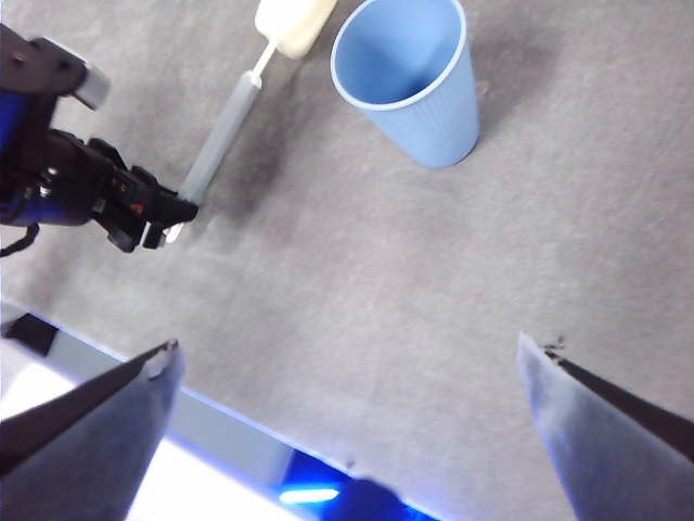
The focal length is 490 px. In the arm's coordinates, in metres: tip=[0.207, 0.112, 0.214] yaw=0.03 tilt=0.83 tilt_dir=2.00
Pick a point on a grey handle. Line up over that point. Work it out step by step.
Grey handle: at (222, 136)
Spot straight below the gripper: (479, 411)
Offset right in the image ≈ -0.218 m
Offset up in the image ≈ 0.255 m
Image right, in the arm's axes = (cos(yaw), sin(yaw)) = (cos(0.03), sin(0.03)) = (1.000, 0.030)
Image up, in the arm's axes = (-sin(yaw), cos(yaw)) = (-0.030, 1.000)
Move = offset right × image right + offset up × image up = -0.218 × (1.000, 0.030) + 0.255 × (-0.030, 1.000) = (-0.226, 0.248) m
Goal = tip + move = (0.207, 0.112) + (-0.226, 0.248) = (-0.019, 0.360) m
Length of the move = √((-0.226)² + 0.248²) = 0.336 m
Already lined up (within 0.02 m)? 0.336 ≥ 0.02, so no
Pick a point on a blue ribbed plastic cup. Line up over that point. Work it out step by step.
Blue ribbed plastic cup: at (401, 64)
Spot straight below the gripper: (479, 411)
Offset right in the image ≈ -0.023 m
Offset up in the image ≈ 0.228 m
Image right, in the arm's axes = (cos(yaw), sin(yaw)) = (cos(0.03), sin(0.03)) = (1.000, 0.030)
Image up, in the arm's axes = (-sin(yaw), cos(yaw)) = (-0.030, 1.000)
Move = offset right × image right + offset up × image up = -0.023 × (1.000, 0.030) + 0.228 × (-0.030, 1.000) = (-0.030, 0.227) m
Goal = tip + move = (0.207, 0.112) + (-0.030, 0.227) = (0.177, 0.339) m
Length of the move = √((-0.030)² + 0.227²) = 0.229 m
Already lined up (within 0.02 m)? 0.229 ≥ 0.02, so no
